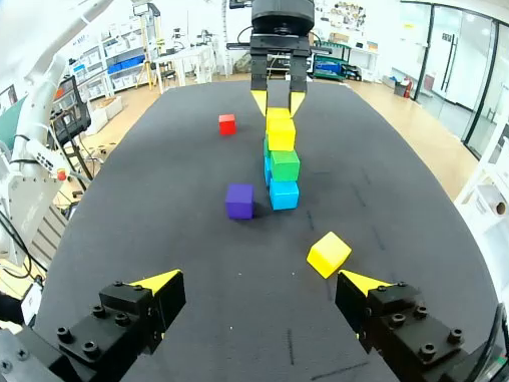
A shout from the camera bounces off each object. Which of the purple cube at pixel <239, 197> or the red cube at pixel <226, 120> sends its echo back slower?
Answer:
the red cube
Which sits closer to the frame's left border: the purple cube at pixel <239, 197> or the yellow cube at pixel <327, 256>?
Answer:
the purple cube
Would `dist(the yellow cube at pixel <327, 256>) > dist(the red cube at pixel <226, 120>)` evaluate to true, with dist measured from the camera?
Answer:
no
